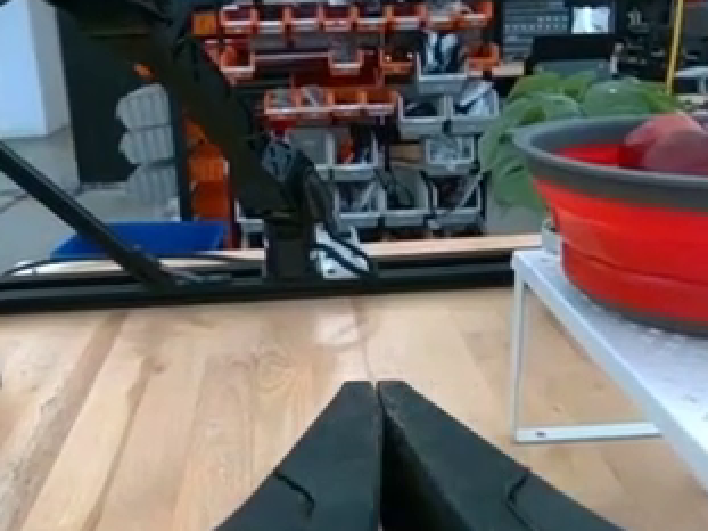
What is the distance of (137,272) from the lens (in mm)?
767

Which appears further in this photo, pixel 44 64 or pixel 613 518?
pixel 44 64

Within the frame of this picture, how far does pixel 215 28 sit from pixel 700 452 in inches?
100.30

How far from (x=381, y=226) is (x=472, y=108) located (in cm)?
47.9

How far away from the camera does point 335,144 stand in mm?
2477

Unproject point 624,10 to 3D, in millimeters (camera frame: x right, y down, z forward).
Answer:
(1811, -1717, 5141)

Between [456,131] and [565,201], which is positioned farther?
[456,131]

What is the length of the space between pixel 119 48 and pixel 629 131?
0.38 m

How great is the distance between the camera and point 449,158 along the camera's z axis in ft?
7.98

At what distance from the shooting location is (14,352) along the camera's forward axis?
67.7cm

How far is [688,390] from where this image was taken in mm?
305

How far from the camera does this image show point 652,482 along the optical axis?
476 mm

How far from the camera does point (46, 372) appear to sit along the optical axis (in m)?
0.63

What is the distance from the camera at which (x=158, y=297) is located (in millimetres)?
776

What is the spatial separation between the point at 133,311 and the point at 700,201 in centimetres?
59.7

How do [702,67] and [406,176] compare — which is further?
[702,67]

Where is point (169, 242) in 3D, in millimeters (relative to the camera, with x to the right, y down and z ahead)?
(-678, -81, 2647)

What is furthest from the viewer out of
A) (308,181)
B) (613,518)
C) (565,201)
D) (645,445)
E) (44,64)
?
(44,64)

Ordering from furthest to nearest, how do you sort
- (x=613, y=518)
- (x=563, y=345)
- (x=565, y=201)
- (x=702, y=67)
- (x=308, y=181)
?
1. (x=702, y=67)
2. (x=308, y=181)
3. (x=563, y=345)
4. (x=613, y=518)
5. (x=565, y=201)

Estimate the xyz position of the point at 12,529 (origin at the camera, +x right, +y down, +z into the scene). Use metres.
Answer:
(-0.210, 0.162, 0.432)

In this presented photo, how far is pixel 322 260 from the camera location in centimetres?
81.0

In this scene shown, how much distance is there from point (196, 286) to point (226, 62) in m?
1.86

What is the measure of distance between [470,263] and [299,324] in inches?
8.83
